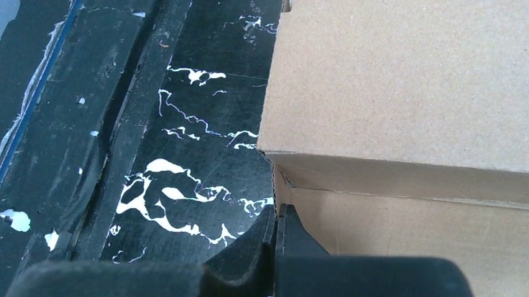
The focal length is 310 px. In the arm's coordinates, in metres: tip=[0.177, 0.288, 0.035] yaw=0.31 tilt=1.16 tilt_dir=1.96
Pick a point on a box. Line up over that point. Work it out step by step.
Box: pixel (428, 140)
Spot straight below the gripper: (286, 218)
Error right in the image ≈ 0.061 m
Error up in the image ≈ 0.018 m
Image right, in the arm's axes = (cos(yaw), sin(yaw)) = (cos(0.31), sin(0.31)) = (0.952, 0.305)
Image up, in the arm's axes = (-sin(yaw), cos(yaw)) = (-0.305, 0.952)
Move = error right × image right + error up × image up = 0.061 × (0.952, 0.305) + 0.018 × (-0.305, 0.952) = (0.053, 0.036) m
Target = tip + move = (0.177, 0.288) + (0.053, 0.036) = (0.230, 0.324) m
Length of the move = √(0.053² + 0.036²) = 0.064 m
Already lined up (within 0.02 m)? 0.064 ≥ 0.02, so no
